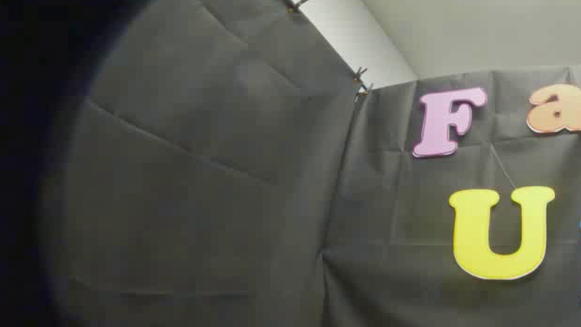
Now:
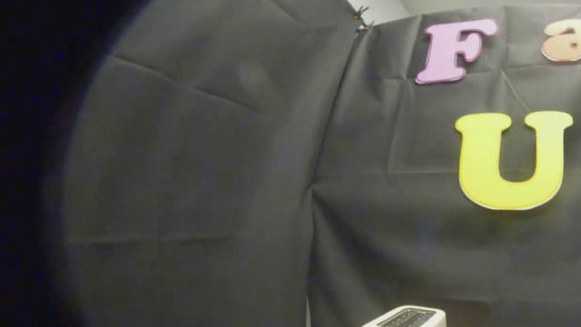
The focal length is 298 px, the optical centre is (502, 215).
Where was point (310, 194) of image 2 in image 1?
[320, 258]
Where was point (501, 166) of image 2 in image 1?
[490, 240]
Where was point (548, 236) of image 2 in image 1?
[535, 299]
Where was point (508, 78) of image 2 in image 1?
[496, 152]
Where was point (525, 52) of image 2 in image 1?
[512, 123]
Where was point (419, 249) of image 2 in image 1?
[420, 311]
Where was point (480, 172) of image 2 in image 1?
[472, 246]
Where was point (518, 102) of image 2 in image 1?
[506, 177]
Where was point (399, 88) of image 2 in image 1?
[397, 160]
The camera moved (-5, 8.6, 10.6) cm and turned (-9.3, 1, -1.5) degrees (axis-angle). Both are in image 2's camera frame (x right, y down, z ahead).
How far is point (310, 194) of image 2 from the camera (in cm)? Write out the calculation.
In image 1: (320, 258)
Lens distortion: too large to triangulate
Estimated depth ≈ 84.6 cm
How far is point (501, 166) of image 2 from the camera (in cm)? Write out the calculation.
In image 1: (490, 240)
Lens distortion: too large to triangulate
Estimated depth ≈ 86.8 cm
